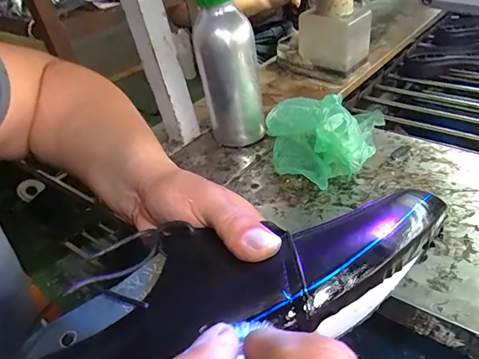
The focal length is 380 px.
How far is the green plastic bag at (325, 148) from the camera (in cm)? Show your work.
Edges: (265, 123), (384, 123)
True span ≈ 17.1 cm
Apparent span = 384 - 265 = 119 px
Distance = focal length × true span / apparent span = 380 × 17.1 / 119 = 54.6 cm
